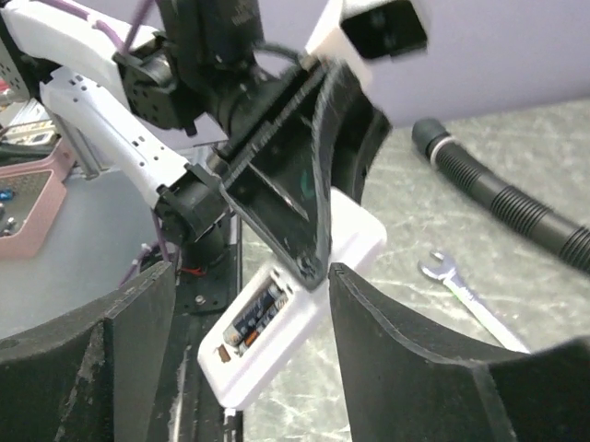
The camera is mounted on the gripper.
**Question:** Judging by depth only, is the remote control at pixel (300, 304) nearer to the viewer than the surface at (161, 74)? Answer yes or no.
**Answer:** yes

